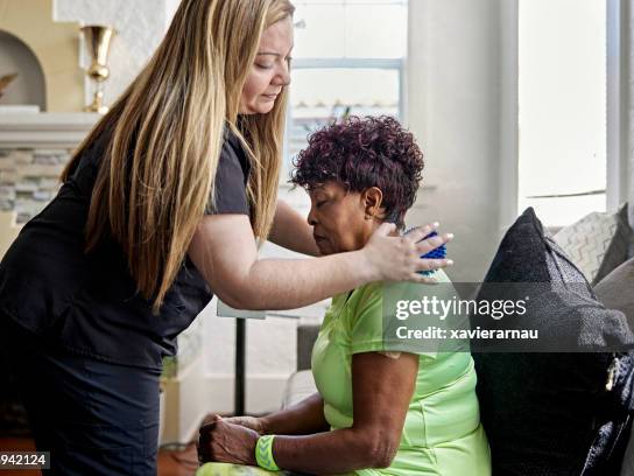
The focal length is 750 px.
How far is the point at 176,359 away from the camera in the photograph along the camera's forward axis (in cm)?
218

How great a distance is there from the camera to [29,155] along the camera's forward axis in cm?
245

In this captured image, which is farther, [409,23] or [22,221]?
[22,221]

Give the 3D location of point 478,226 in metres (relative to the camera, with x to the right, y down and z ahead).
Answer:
(0.16, -0.01, 0.73)

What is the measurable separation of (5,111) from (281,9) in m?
2.08

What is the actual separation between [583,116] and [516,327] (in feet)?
0.74

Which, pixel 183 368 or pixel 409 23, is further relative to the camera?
pixel 183 368

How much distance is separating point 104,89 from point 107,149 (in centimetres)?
196

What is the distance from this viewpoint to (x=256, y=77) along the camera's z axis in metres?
0.71

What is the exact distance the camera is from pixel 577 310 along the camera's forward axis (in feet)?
2.09

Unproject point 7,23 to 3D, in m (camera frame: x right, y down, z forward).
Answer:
(-1.07, -0.74, 2.60)

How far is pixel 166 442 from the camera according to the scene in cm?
190

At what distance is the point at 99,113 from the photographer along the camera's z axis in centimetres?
248

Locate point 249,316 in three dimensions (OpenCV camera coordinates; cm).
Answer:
(-7, 8, 78)

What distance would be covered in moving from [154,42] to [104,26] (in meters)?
0.41

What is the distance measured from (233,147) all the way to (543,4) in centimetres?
32

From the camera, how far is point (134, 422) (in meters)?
0.83

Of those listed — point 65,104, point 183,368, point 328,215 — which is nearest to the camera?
point 328,215

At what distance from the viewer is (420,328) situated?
2.24ft

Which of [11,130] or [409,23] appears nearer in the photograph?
[409,23]

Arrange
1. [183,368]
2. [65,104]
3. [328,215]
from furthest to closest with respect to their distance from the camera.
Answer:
[65,104]
[183,368]
[328,215]

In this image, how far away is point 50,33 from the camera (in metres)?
2.60

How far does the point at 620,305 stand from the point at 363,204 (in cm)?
28
